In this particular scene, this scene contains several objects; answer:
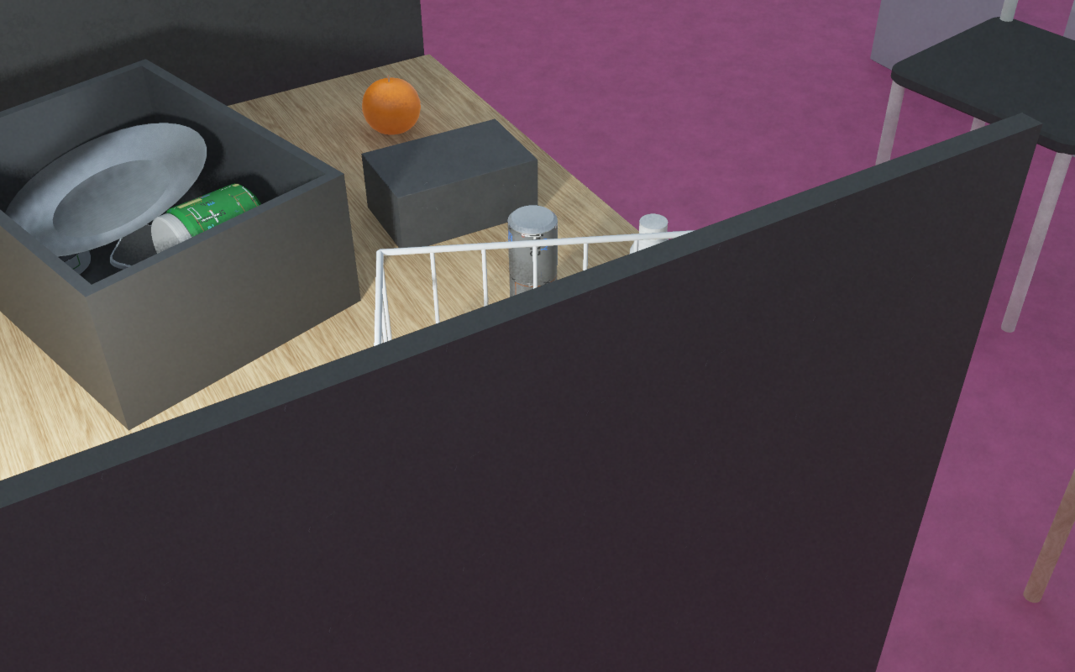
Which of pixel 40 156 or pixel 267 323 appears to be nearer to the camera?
pixel 267 323

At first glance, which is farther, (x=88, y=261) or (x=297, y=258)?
(x=88, y=261)

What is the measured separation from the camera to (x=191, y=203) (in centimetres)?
123.0

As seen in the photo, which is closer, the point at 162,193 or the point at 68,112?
the point at 162,193

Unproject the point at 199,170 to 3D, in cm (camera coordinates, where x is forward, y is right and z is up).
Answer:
(127.1, -37.7, 18.4)

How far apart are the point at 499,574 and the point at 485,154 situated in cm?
71.6

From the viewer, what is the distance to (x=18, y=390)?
1204 millimetres

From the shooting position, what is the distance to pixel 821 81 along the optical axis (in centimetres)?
332.6

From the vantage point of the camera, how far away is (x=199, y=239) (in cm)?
111.9

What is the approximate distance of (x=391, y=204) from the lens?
137.1 cm

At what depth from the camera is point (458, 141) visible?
144.3 cm

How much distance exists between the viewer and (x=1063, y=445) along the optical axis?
2.161 meters

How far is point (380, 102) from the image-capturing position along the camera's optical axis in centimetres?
156.8

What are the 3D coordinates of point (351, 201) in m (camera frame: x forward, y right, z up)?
(1.486, -0.242, 0.176)

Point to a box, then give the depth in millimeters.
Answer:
[449, 183], 1366 millimeters

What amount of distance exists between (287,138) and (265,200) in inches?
11.76

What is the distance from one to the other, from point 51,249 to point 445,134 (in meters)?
0.493

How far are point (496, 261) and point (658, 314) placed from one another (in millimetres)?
643
